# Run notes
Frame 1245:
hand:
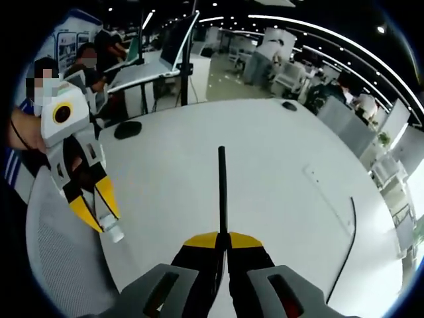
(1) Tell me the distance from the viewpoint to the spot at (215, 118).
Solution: approx. 19.3 inches
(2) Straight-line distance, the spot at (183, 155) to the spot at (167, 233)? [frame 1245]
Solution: approx. 7.8 inches
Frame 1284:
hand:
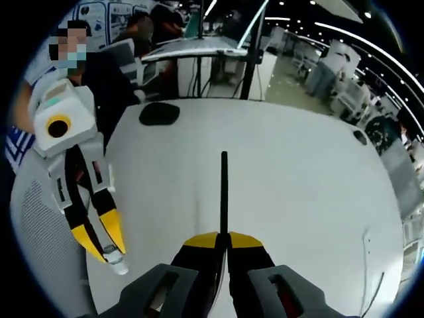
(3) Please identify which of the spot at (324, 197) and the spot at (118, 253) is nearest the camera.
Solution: the spot at (118, 253)
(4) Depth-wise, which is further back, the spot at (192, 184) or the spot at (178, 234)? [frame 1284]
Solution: the spot at (192, 184)
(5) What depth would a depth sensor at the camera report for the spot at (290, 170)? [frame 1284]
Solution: approx. 9.8 inches
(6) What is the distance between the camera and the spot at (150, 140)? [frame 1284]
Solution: approx. 10.1 inches
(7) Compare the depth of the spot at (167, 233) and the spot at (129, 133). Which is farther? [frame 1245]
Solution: the spot at (129, 133)
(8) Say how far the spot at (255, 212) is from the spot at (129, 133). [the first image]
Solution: approx. 16.3 inches
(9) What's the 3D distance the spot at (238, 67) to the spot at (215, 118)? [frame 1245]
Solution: approx. 164.6 inches
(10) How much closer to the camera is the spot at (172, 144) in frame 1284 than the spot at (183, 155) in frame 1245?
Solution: 3.9 inches
